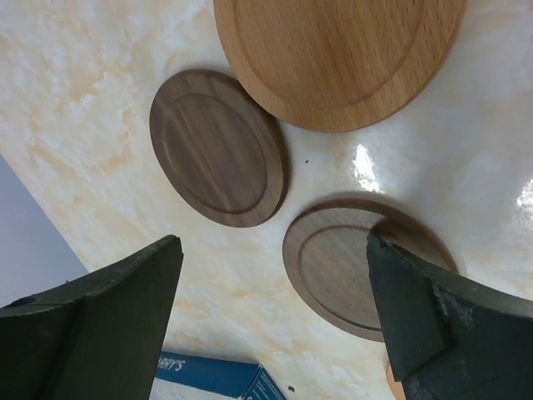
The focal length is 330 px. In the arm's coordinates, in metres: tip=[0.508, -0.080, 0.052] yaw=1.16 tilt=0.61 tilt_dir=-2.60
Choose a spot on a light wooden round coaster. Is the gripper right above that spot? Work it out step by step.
Light wooden round coaster: at (337, 57)
Spot straight below the gripper: (295, 218)
Error right in the image: about 0.018 m
Error up in the image: about 0.077 m
Image right, in the arm's axes = (cos(yaw), sin(yaw)) = (cos(1.16), sin(1.16)) = (0.399, 0.917)
Image up, in the arm's axes = (-sin(yaw), cos(yaw)) = (-0.917, 0.399)
Move = error right * image right + error up * image up = 0.018 * (0.399, 0.917) + 0.077 * (-0.917, 0.399) = (-0.063, 0.047) m
Target = tip + move = (0.508, -0.080) + (-0.063, 0.047) = (0.445, -0.033) m
Distance to move = sqrt((-0.063)^2 + 0.047^2) = 0.079 m
Lined up (within 0.02 m)? 0.079 >= 0.02, so no
